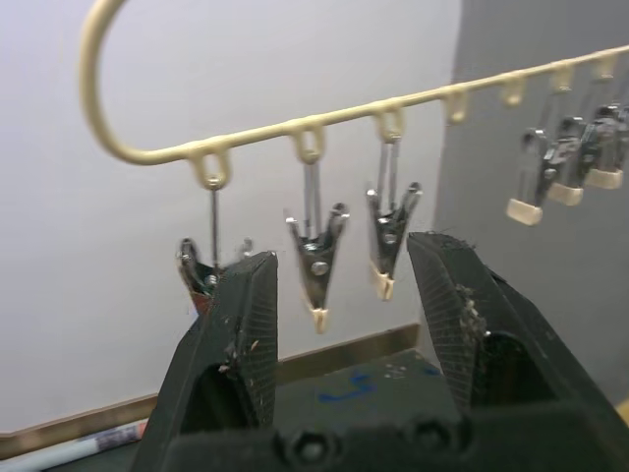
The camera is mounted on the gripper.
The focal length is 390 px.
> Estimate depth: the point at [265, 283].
0.089 m
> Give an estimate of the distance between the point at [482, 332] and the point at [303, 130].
0.119 m
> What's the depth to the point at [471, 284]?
0.073 m
